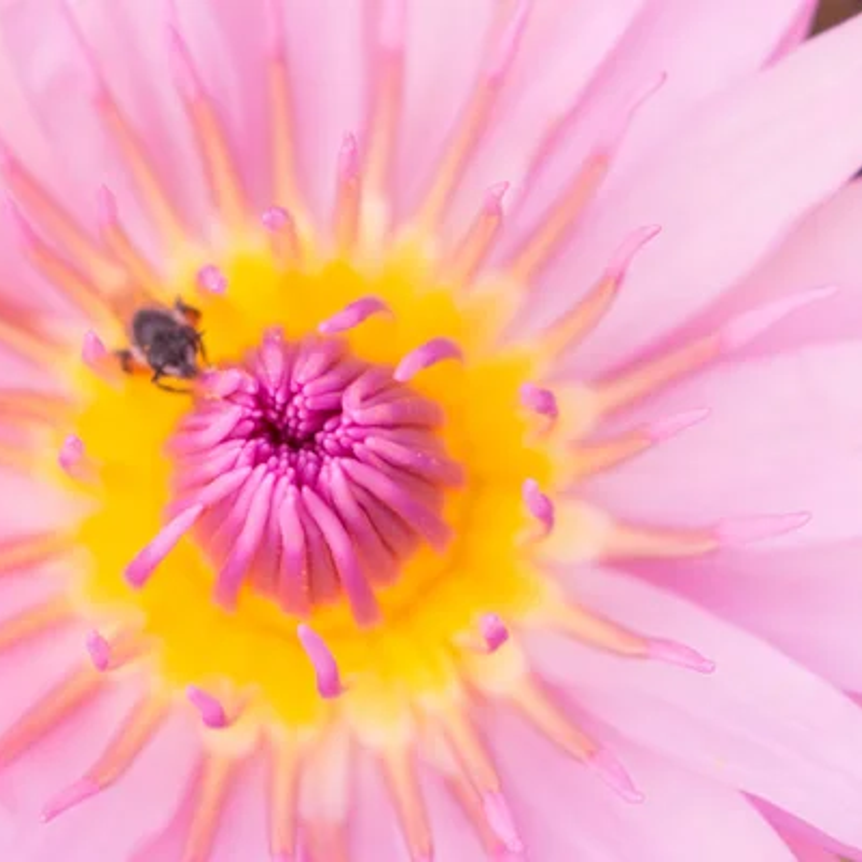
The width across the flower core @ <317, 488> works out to 3cm.
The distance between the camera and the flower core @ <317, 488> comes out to 12cm.
